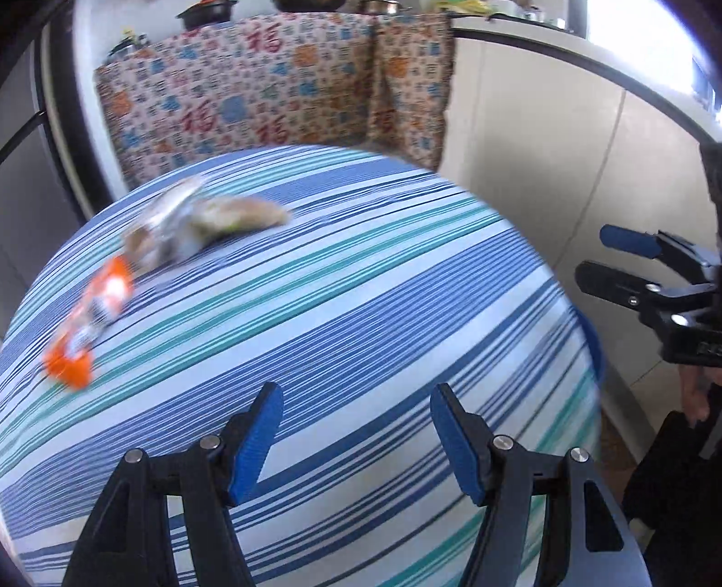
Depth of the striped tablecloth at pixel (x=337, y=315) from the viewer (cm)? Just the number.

18.0

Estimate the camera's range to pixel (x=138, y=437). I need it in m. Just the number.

0.113

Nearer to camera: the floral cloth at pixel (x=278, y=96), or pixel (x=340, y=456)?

pixel (x=340, y=456)

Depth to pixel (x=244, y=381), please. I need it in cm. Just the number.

14.5

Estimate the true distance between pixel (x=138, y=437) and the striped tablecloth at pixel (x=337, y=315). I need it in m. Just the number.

0.155

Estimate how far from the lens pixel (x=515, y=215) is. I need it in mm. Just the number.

703

